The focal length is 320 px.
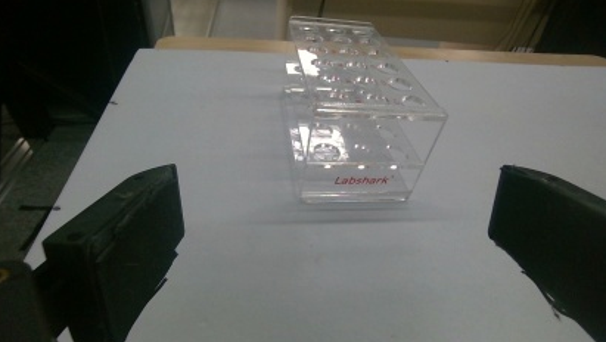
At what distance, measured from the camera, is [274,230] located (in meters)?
0.20

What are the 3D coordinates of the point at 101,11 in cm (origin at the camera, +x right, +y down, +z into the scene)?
(-66.3, -52.5, 104.0)

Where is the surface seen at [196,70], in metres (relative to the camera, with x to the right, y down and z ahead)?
(-0.116, -0.110, 0.349)

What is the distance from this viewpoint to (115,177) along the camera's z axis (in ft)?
0.71

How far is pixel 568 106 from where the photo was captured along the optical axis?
384 mm

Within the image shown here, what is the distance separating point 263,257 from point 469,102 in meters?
0.31

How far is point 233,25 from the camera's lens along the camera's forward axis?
2.44 metres

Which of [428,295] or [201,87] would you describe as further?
[201,87]

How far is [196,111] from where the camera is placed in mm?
288

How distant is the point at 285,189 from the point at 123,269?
0.16 metres

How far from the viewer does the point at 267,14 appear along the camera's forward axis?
275.1cm

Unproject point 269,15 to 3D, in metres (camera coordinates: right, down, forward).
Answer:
(-0.290, -1.332, 2.730)

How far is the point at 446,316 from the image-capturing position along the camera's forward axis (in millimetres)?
168

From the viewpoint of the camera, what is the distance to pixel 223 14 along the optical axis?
2.64m

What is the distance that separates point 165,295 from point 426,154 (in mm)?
170

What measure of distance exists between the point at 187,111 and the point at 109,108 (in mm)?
66

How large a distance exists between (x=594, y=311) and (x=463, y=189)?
194mm

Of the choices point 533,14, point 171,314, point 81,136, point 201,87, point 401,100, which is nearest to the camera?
point 171,314

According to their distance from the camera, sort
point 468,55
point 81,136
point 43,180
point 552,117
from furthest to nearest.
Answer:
point 81,136 > point 43,180 > point 468,55 > point 552,117

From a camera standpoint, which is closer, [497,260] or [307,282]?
[307,282]

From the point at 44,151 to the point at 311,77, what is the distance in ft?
4.48

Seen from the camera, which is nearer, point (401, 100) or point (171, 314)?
point (171, 314)

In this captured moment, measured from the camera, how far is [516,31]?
1558 mm
